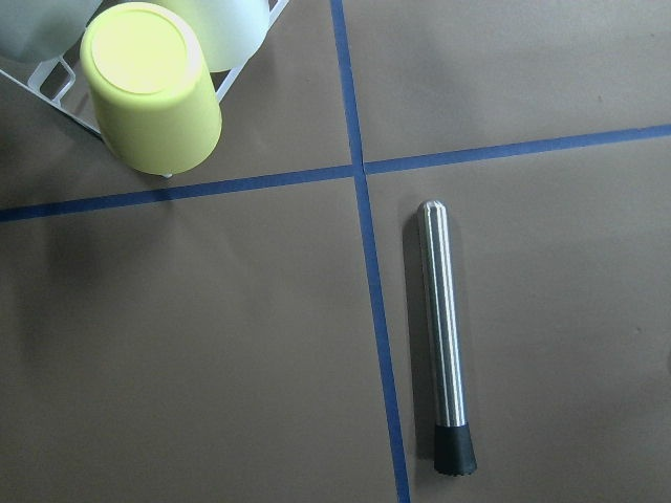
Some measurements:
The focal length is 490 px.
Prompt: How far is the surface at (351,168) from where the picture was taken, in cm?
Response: 39 cm

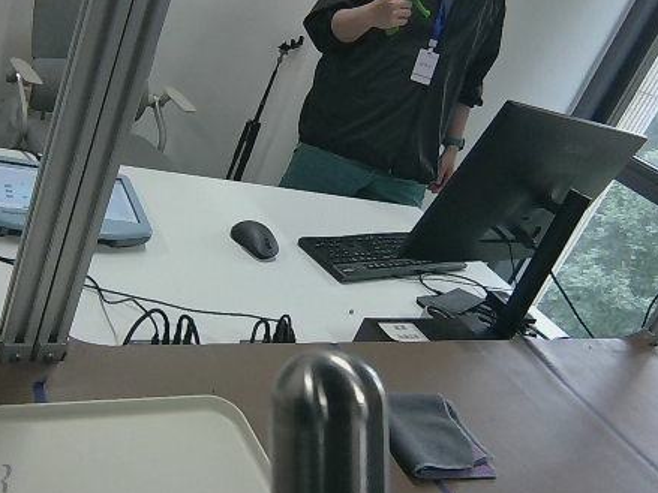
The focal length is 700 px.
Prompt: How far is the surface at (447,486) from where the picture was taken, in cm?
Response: 78 cm

